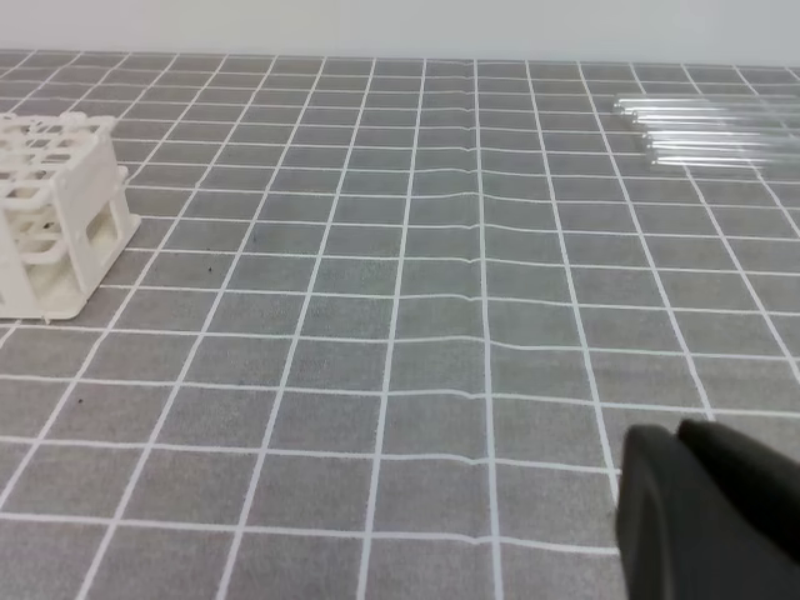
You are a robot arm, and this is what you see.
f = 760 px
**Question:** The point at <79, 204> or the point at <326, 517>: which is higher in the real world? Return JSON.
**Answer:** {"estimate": "point at <79, 204>"}

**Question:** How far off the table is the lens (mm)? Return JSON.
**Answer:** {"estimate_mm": 226}

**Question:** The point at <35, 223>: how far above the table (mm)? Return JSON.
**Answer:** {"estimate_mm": 50}

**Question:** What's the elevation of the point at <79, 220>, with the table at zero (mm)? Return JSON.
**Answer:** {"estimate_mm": 42}

